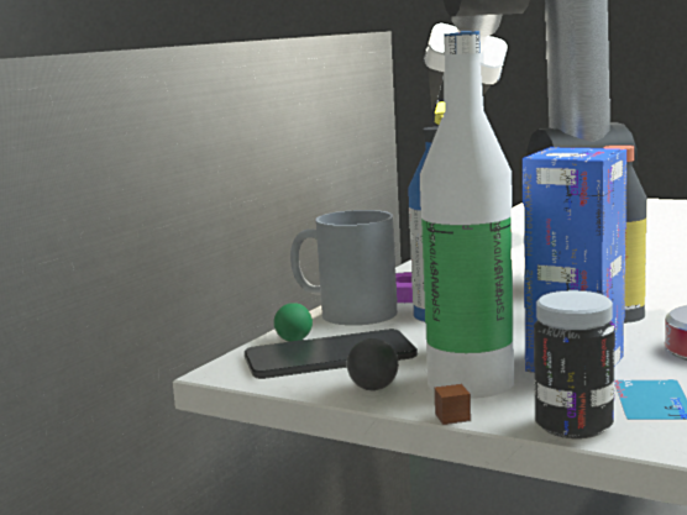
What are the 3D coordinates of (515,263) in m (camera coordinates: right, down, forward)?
(0.223, 0.008, 1.257)

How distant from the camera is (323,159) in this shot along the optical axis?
1.65 metres

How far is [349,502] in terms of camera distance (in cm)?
181.0

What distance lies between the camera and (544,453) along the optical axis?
0.73 m

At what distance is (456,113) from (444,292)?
0.15 m

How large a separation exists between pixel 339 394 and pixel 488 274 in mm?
169

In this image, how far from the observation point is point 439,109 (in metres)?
1.51

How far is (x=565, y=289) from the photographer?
0.84 metres

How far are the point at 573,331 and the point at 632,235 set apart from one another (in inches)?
11.76

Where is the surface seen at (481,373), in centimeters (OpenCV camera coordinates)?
(11.6, 9.8, 81.6)

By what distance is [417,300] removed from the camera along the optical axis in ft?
3.41

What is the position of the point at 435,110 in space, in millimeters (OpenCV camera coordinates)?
(143, -228, 1512)

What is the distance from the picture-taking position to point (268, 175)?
1516mm

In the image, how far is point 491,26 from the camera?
4.283 ft

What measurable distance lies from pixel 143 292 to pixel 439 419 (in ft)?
2.04

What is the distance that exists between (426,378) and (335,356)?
9.7 cm

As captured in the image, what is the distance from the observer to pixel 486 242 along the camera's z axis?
791 millimetres
